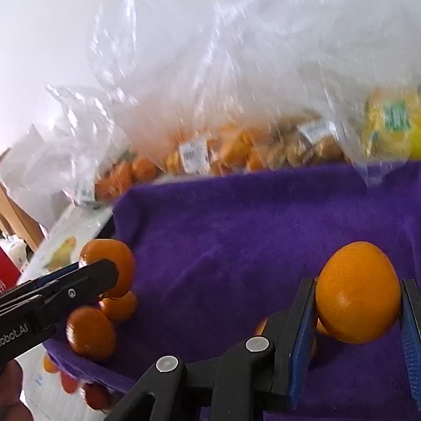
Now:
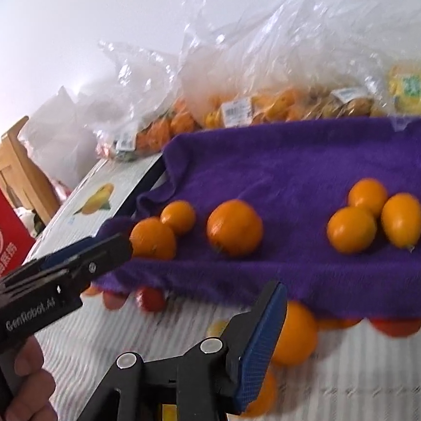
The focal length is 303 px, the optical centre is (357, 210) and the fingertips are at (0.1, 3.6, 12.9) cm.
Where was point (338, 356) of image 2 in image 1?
out of view
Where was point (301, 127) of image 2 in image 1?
[257, 180]
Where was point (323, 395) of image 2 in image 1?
out of view
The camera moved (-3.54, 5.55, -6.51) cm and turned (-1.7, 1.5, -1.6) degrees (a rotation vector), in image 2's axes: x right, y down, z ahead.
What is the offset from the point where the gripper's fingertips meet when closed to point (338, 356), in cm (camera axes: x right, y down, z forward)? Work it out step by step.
In image 1: out of view, so can't triangulate
Depth: about 17.0 cm
Right of the camera: about -1.2 cm
Down from the camera: about 9.0 cm
Offset = (right, down, depth) - fingertips = (-1.2, 9.0, 17.0) - (0.1, 3.6, 12.9) = (-1.3, 5.4, 4.1) cm
Between the fingers? no
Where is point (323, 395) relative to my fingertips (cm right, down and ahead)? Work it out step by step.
In image 1: out of view, so can't triangulate
Depth: about 15.1 cm
Right of the camera: about -2.0 cm
Down from the camera: about 10.7 cm
Offset = (right, down, depth) - fingertips = (-2.0, 10.7, 15.1) - (0.1, 3.6, 12.9) = (-2.1, 7.1, 2.2) cm
Between the fingers? no
